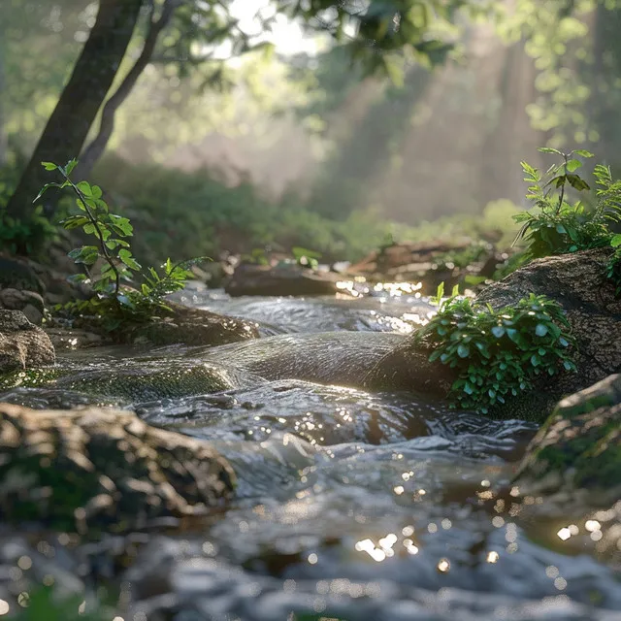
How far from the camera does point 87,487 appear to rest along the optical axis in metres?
3.00

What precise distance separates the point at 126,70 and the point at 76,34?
348 cm

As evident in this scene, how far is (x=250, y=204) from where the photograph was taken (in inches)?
910

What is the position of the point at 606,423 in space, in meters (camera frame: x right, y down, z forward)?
(1.47, 0.56, 3.67)

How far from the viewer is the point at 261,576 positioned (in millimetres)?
2742

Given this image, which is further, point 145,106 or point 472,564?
point 145,106

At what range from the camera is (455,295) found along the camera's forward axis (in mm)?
5945

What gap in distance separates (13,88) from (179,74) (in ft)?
68.2

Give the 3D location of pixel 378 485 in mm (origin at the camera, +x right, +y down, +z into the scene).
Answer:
(342, 876, 3697)

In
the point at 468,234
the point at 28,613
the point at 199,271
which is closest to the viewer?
the point at 28,613

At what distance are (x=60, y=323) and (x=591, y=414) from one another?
6.42 m

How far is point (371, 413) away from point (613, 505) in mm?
1896

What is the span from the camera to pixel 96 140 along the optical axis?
1187cm

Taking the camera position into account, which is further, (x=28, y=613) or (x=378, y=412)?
(x=378, y=412)

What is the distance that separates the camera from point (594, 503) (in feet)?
10.7

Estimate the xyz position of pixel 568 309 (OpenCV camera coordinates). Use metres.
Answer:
(2.03, -0.01, 5.84)

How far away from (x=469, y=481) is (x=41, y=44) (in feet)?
122

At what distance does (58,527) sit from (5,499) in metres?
0.25

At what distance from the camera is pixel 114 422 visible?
11.1ft

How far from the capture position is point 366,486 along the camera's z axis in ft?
12.1

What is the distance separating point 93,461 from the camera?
3.10m

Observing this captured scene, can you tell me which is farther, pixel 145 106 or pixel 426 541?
pixel 145 106

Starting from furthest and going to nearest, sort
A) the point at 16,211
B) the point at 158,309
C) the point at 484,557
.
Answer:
1. the point at 16,211
2. the point at 158,309
3. the point at 484,557
